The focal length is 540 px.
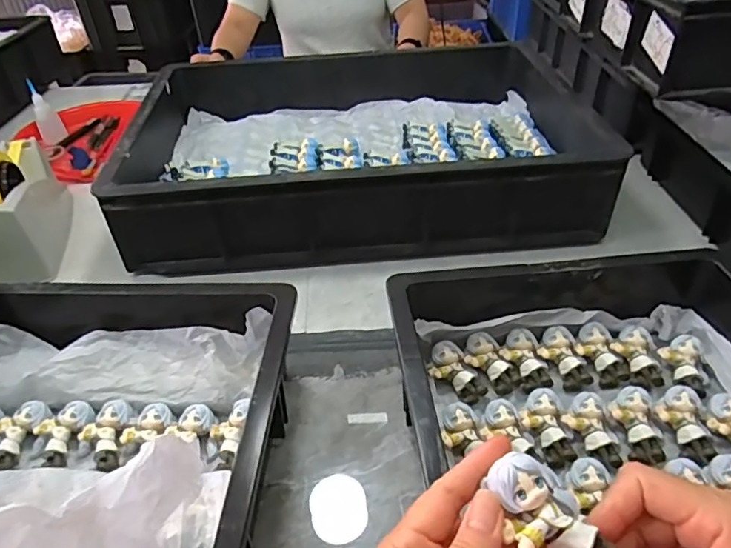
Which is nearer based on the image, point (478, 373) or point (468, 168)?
point (478, 373)

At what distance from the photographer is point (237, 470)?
33.4 cm

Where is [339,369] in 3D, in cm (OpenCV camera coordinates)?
(-2.5, 9.2, 52.0)

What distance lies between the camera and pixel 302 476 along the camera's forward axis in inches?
17.05

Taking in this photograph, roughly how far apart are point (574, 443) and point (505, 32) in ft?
6.665

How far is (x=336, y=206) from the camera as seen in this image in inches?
23.78

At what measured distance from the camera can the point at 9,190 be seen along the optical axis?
0.625 meters

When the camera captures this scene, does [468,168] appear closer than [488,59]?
Yes

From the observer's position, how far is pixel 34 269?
24.60 inches

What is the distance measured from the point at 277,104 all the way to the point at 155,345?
53.7cm

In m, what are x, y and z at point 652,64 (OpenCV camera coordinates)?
(0.362, -0.264, 0.684)

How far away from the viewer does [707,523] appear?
0.750ft

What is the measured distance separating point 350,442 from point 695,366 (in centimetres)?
31.7

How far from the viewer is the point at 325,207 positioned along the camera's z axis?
1.986 feet

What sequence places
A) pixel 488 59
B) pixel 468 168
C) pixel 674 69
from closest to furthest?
pixel 468 168 → pixel 674 69 → pixel 488 59

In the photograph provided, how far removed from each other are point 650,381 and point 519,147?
0.374 meters

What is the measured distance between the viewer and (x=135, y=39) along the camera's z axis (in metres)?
2.308

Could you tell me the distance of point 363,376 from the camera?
51.4 centimetres

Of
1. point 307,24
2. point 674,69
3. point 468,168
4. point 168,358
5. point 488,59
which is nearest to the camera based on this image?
point 168,358

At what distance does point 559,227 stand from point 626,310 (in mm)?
141

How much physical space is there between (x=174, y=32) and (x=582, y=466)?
241.8cm

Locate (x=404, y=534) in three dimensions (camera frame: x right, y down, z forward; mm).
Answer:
(17, 116, 240)
